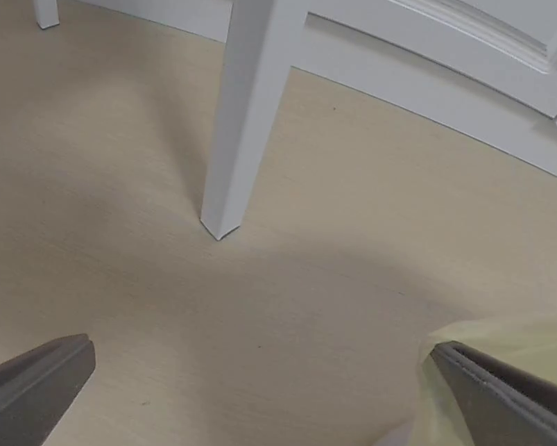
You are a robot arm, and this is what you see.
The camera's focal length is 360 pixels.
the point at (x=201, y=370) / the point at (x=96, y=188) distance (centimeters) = 17
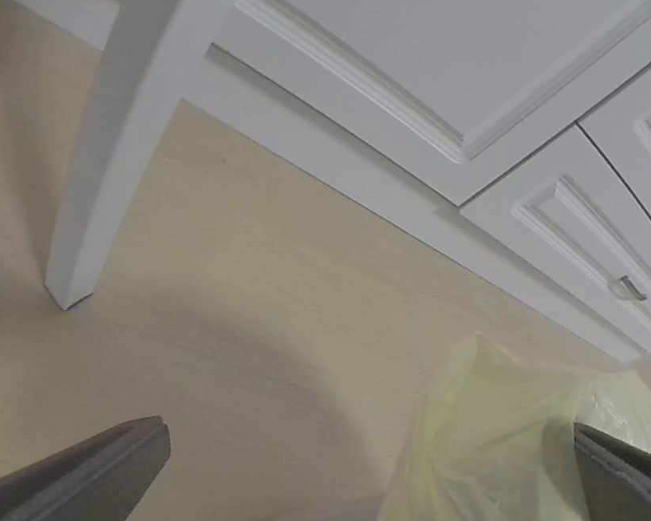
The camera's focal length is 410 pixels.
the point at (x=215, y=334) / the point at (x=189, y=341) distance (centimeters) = 2
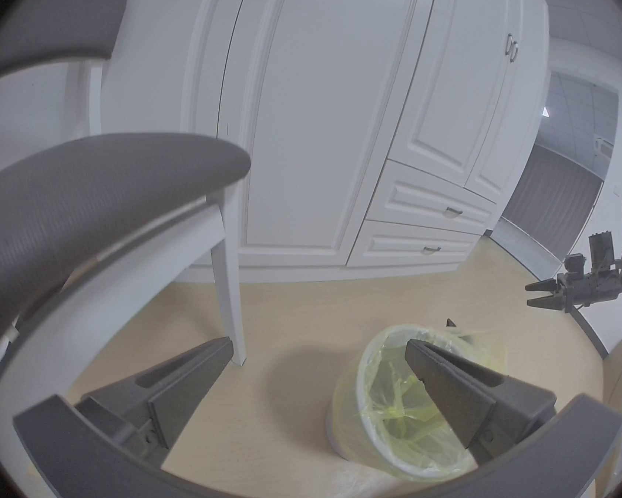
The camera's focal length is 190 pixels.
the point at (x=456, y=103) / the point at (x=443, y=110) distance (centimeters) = 6
